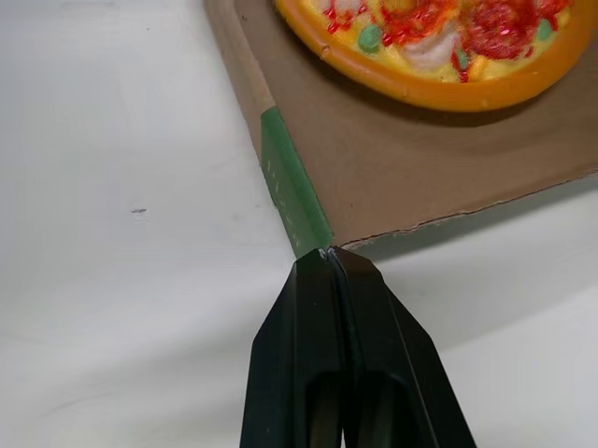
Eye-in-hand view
i need the depth for pixel x=544, y=38
I need it in cm.
17.1 centimeters

Give the pixel coordinates of a green strip.
x=294, y=188

If you stretched a string from pixel x=106, y=241 straight to pixel x=287, y=15, how long would it be in cm?
12.7 centimeters

